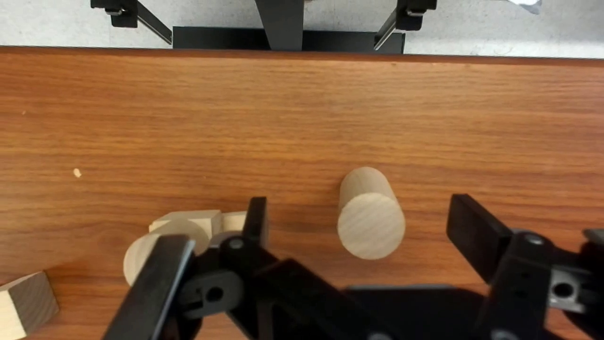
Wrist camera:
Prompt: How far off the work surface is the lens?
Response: 22.6 cm.

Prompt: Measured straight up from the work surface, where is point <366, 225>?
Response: 6.1 cm.

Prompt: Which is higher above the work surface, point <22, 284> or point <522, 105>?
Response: Point <22, 284>.

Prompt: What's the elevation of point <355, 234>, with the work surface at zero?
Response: 6.1 cm.

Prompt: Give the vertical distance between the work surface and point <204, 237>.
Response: 4.7 cm.

